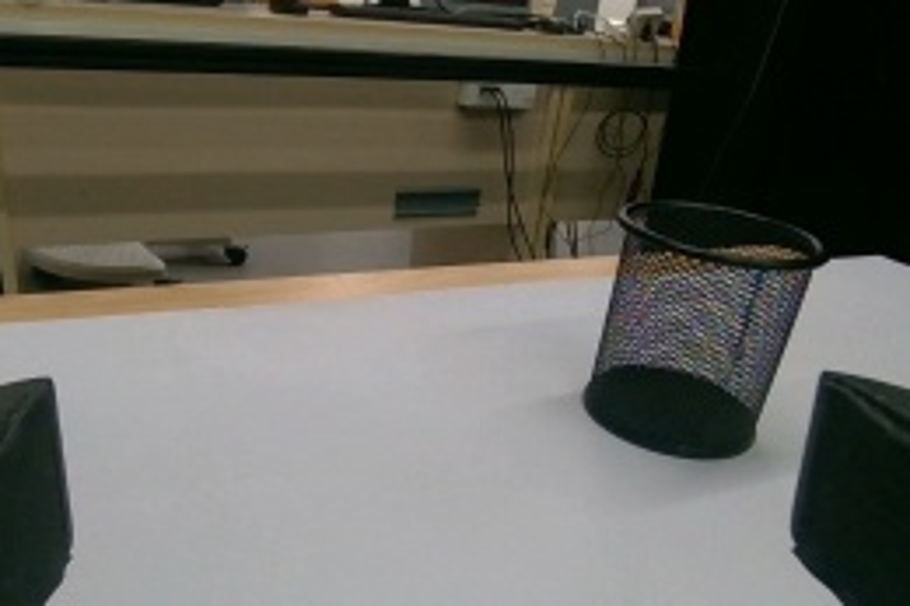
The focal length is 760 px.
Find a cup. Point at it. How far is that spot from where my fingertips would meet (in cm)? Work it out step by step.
Where the fingertips would meet: pixel (416, 407), depth: about 11.4 cm
Cup: pixel (719, 264), depth: about 30.8 cm
Ahead = object depth - fingertip depth = 30.8 - 11.4 = 19.4 cm
Right of the fingertips: about 14.0 cm
Down from the fingertips: about -4.5 cm
Distance = sqrt(ahead^2 + right^2 + down^2) = sqrt(19.4^2 + 14.0^2 + (-4.5)^2) = 24.3 cm
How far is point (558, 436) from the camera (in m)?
0.360
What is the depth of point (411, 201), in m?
1.672
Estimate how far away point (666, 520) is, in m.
0.306
